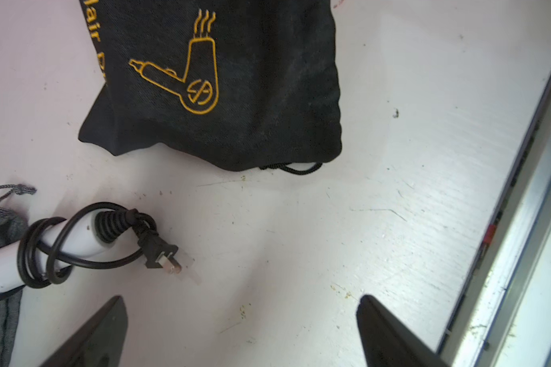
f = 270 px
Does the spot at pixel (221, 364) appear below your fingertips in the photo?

Yes.

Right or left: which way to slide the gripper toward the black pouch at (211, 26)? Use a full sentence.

To grasp the black pouch at (211, 26), the jaws have to slide left.

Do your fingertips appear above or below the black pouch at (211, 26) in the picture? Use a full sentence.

The fingertips appear below the black pouch at (211, 26) in the picture.

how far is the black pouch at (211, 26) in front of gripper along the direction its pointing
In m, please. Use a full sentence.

In the pointing direction, the distance still to close between the jaws and the black pouch at (211, 26) is 0.144 m.

